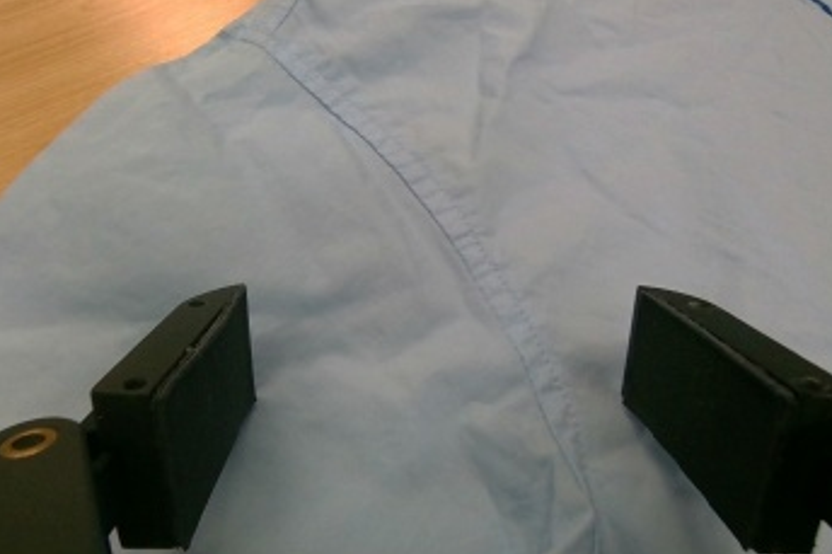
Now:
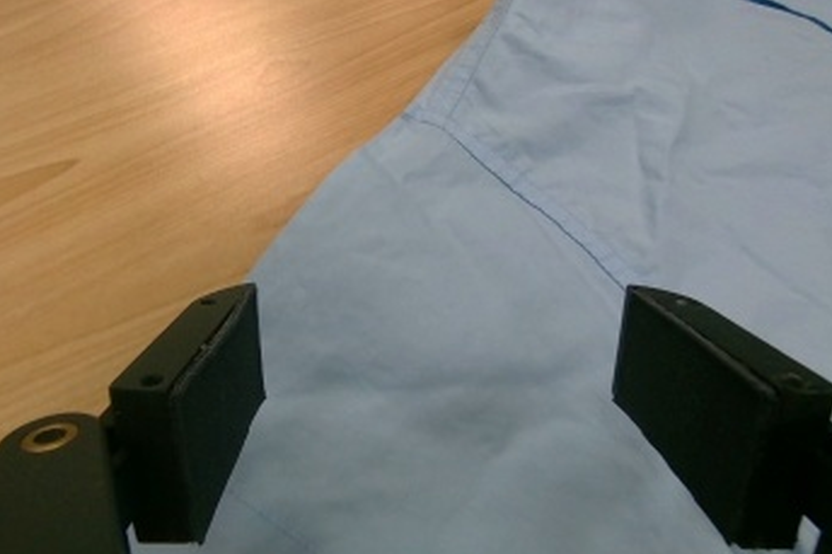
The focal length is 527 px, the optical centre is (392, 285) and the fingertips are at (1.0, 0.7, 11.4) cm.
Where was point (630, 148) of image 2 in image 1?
[470, 66]
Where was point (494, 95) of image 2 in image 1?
[325, 11]
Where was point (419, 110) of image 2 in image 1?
[241, 28]
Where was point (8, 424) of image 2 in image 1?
out of view
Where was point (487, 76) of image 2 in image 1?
out of view
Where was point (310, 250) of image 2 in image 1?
[70, 170]
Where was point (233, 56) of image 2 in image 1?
out of view
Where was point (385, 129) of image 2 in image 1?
[195, 48]
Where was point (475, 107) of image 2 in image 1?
[303, 24]
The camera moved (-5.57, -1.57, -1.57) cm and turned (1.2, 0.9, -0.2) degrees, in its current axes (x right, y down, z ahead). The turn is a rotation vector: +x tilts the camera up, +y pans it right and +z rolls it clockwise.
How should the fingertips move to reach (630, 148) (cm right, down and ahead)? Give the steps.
Same point in image 1: (470, 66)
Lens distortion: small
With the camera's turn undone = (470, 66) rotated by (-1.2, -0.9, 0.2) degrees = (462, 80)
Disparity in x = 462 - 630 = -168 px
Pixels from centre = 462 - 392 = 70 px
Depth = (focal length * move right - pixels from centre * move ahead) / disparity = (527 * (-5.57) - 70 * (-1.57)) / (-168) = (-2935.39 - (-109.9)) / (-168) = -2825.49 / (-168) = 16.8 cm
Right of the camera = (x - centre x) * depth / focal length = (630 - 392) * 16.8 / 527 = 7.6 cm
Down from the camera = (y - centre y) * depth / focal length = (148 - 285) * 16.8 / 527 = -4.4 cm
Offset = (right, down, depth) - fingertips = (7.6, -4.4, 16.8) - (1.0, 0.7, 11.4) = (6.6, -5.1, 5.4) cm
Would closing now pinch that exact spot? no
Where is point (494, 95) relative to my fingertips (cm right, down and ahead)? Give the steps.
Same point in image 1: (325, 11)
Lens distortion: small
With the camera's turn undone = (325, 11) rotated by (-1.2, -0.9, 0.2) degrees = (318, 24)
Disparity in x = 318 - 494 = -176 px
Pixels from centre = 318 - 392 = -74 px
Depth = (focal length * move right - pixels from centre * move ahead) / disparity = (527 * (-5.57) - (-74) * (-1.57)) / (-176) = (-2935.39 - 116.18) / (-176) = -3051.57 / (-176) = 17.3 cm
Right of the camera = (x - centre x) * depth / focal length = (494 - 392) * 17.3 / 527 = 3.3 cm
Down from the camera = (y - centre y) * depth / focal length = (95 - 285) * 17.3 / 527 = -6.2 cm
Offset = (right, down, depth) - fingertips = (3.3, -6.2, 17.3) - (1.0, 0.7, 11.4) = (2.3, -6.9, 5.9) cm
Would closing now pinch that exact spot? no
